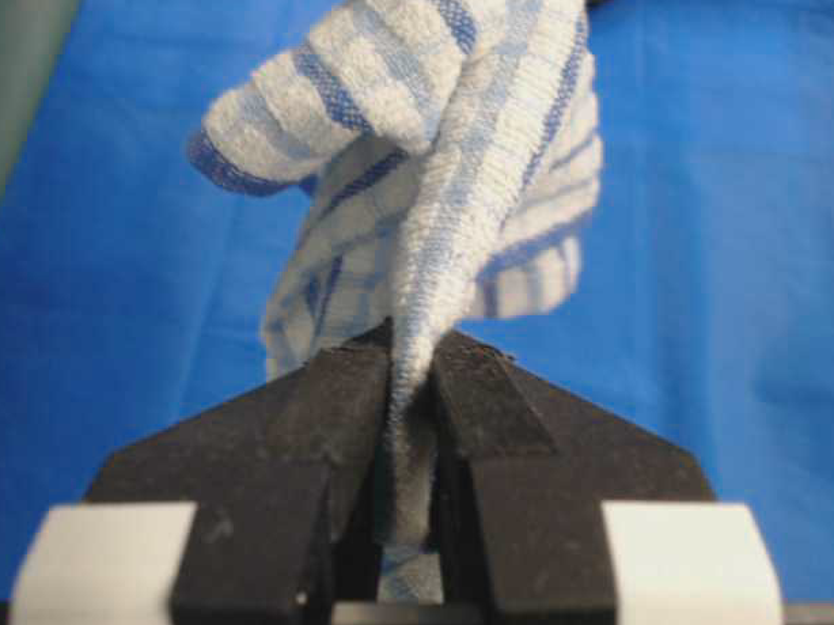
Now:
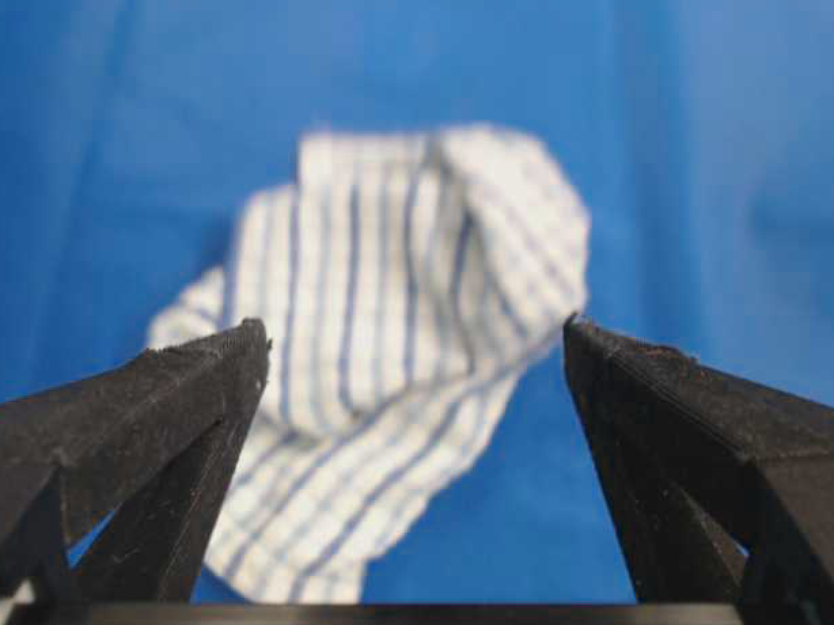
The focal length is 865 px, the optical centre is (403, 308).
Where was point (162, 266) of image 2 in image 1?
hidden
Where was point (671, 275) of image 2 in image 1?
[689, 440]
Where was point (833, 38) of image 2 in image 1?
[830, 246]
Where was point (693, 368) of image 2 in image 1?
on the gripper
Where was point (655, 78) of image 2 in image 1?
[679, 272]
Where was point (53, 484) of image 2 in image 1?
on the gripper
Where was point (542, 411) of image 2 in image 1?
hidden
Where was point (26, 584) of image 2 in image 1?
on the gripper
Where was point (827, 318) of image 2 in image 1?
[820, 485]
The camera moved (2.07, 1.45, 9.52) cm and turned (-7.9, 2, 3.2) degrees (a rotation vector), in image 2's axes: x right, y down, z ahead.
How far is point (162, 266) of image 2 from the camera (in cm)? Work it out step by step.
Same point in image 1: hidden, so can't triangulate
Estimated depth ≈ 43.2 cm
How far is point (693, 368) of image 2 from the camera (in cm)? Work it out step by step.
Same point in image 1: it moves with the camera, so can't triangulate
Estimated depth ≈ 12.6 cm
